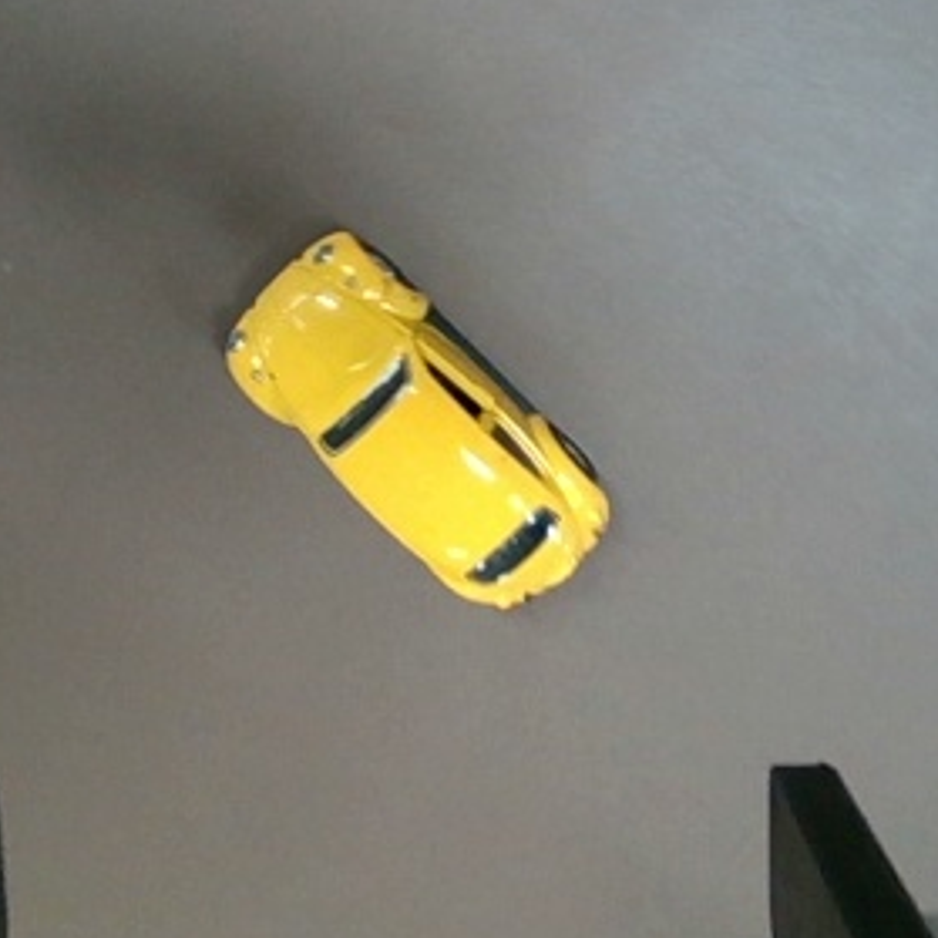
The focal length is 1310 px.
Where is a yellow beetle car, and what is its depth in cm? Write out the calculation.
Location: (344, 354)
Edges: (272, 282), (567, 577)
Apparent size = √((567 - 272)² + (577 - 282)²) = 417 px
Real size ≈ 9.9 cm
Depth = focal length · real size / apparent size = 1310 · 9.9 / 417 = 31.1 cm
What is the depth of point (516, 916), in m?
0.359
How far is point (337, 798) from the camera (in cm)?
35.9
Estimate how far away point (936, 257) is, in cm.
32.2
